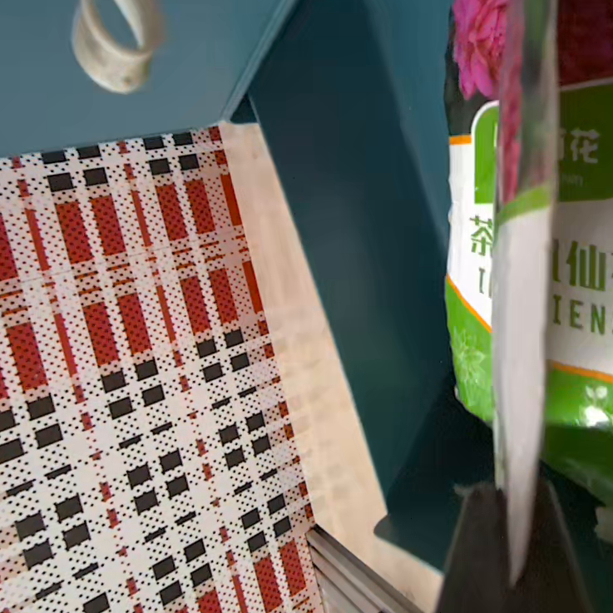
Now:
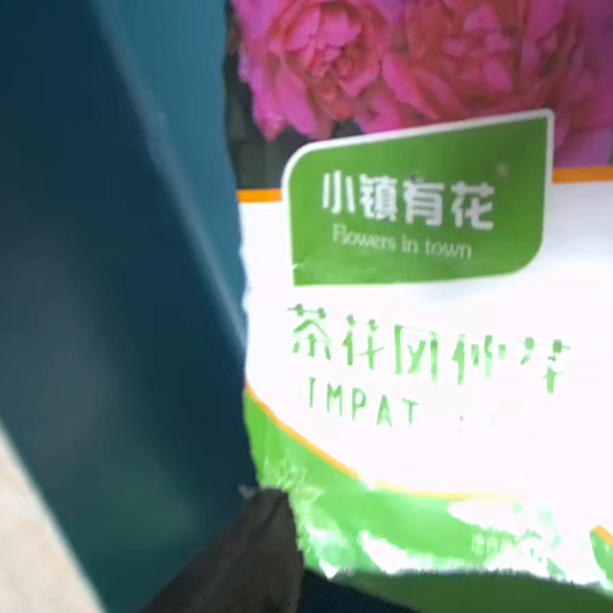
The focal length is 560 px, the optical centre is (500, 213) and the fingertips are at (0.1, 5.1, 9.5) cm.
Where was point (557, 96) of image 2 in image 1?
out of view
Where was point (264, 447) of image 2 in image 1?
[454, 320]
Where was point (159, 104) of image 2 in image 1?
[408, 100]
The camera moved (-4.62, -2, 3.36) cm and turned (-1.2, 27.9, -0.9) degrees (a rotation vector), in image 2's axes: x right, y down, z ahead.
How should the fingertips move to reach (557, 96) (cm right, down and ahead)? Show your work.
Match in image 1: out of view, so can't triangulate
Depth by eye ≈ 10.7 cm
Right of the camera = (x - centre x) · depth / focal length = (557 - 500) · 10.7 / 560 = 1.1 cm
Down from the camera = (y - centre y) · depth / focal length = (96 - 213) · 10.7 / 560 = -2.2 cm
From the fingertips = (right, down, depth) - fingertips = (1.1, -2.2, 10.7) - (0.1, 5.1, 9.5) = (1.0, -7.3, 1.2) cm
Would the fingertips close on that exact spot? no
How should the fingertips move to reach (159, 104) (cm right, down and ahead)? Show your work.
Match in image 1: (408, 100)
Lens distortion: small
Corrected for the turn = (408, 100) rotated by (1.2, -27.9, 0.9) degrees = (76, 55)
Shift in x = 76 - 159 = -83 px
Pixels from centre = 76 - 500 = -424 px
Depth = (focal length · move right - pixels from centre · move ahead) / shift = (560 · (-4.62) - (-424) · 3.36) / (-83) = (-2587.2 - (-1424.64)) / (-83) = -1162.56 / (-83) = 14.0 cm
Right of the camera = (x - centre x) · depth / focal length = (159 - 500) · 14.0 / 560 = -8.5 cm
Down from the camera = (y - centre y) · depth / focal length = (104 - 213) · 14.0 / 560 = -2.7 cm
From the fingertips = (right, down, depth) - fingertips = (-8.5, -2.7, 14.0) - (0.1, 5.1, 9.5) = (-8.6, -7.8, 4.5) cm
Would the fingertips close on that exact spot? no
